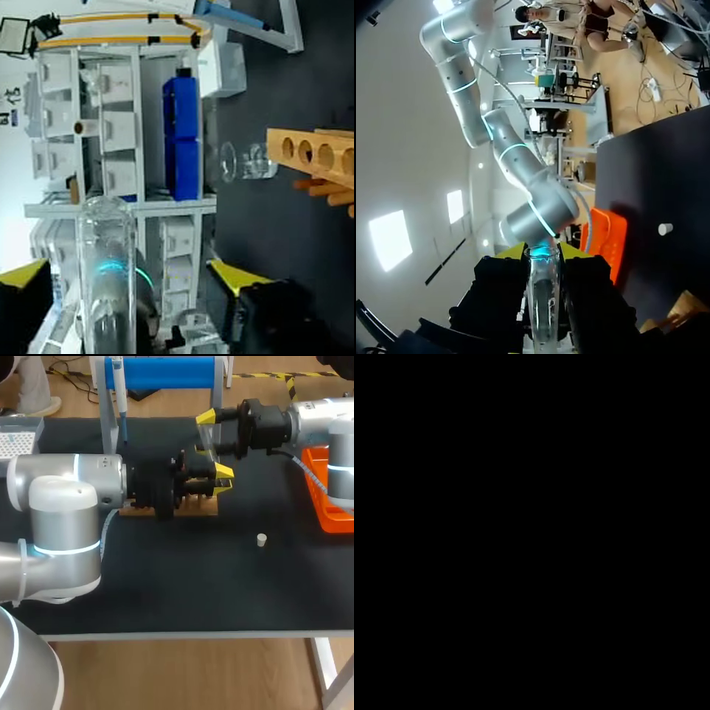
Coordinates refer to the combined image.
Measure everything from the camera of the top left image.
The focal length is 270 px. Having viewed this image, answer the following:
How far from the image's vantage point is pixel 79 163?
1.803 meters

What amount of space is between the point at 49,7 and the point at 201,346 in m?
3.811

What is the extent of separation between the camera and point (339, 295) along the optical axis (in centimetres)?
26.7

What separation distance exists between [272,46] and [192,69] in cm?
155.3

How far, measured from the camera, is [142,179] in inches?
75.04

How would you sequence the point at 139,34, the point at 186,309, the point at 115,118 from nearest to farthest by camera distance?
the point at 115,118 → the point at 139,34 → the point at 186,309

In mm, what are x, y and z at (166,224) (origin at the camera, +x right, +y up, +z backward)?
(-72, -355, -2014)

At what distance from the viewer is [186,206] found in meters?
1.985

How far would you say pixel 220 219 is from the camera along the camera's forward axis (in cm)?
75.3

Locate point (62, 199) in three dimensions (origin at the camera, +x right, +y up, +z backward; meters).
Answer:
(-0.951, -0.191, -2.154)

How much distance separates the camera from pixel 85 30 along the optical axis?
2001mm

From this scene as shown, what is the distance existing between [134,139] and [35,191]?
120.0 cm

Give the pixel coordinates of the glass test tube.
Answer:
(104,318)

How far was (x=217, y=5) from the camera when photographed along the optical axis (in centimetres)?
24.5

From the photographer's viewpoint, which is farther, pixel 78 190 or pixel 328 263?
pixel 78 190

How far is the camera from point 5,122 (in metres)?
2.116

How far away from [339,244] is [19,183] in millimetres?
2573

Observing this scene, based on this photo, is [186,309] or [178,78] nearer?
[178,78]
